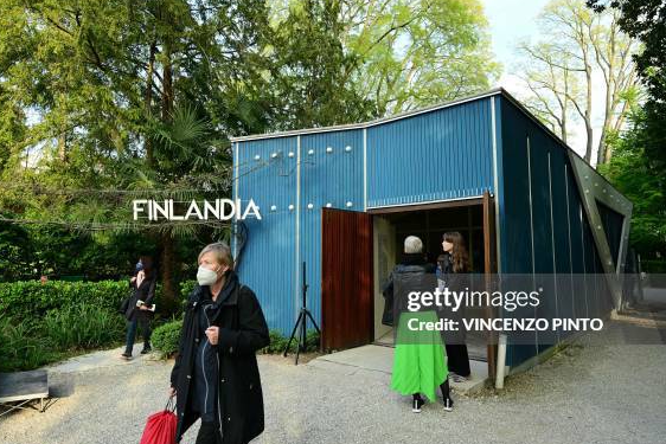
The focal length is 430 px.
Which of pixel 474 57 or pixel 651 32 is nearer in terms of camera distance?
pixel 651 32

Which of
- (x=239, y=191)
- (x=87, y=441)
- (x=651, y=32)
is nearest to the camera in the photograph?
(x=87, y=441)

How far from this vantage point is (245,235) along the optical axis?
7952 mm

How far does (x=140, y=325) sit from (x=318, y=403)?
5317 millimetres

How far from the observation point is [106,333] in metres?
7.67

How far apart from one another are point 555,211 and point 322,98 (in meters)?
7.49

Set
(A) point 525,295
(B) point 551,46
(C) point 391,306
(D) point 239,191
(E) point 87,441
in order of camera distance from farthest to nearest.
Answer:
(B) point 551,46, (D) point 239,191, (A) point 525,295, (C) point 391,306, (E) point 87,441

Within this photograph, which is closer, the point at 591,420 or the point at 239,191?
the point at 591,420

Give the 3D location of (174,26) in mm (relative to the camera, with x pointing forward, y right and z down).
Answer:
(9654, -3552, -4385)

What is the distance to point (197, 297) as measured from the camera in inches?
99.8

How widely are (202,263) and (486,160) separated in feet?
15.2

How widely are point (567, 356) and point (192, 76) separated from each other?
394 inches

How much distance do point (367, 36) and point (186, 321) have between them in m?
18.5

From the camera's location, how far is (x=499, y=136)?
5.84 meters

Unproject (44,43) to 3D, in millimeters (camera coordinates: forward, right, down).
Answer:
(8546, -5756, -3567)

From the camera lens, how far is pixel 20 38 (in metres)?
8.56

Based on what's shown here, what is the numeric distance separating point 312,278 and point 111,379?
328 centimetres

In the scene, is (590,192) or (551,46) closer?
(590,192)

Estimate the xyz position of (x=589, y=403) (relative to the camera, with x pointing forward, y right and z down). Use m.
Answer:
(4.75, 2.84, 2.01)

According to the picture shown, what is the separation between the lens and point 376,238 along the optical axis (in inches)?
295

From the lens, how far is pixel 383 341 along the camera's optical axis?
742cm

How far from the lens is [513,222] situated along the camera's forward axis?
19.6 ft

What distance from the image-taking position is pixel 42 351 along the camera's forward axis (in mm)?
6452
